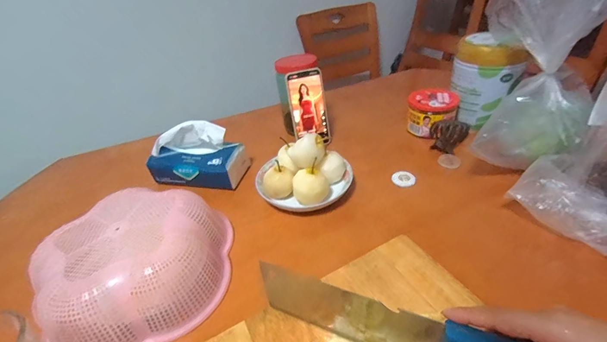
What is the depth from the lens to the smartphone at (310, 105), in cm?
66.1
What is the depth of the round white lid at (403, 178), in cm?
56.5
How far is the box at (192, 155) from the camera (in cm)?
60.4
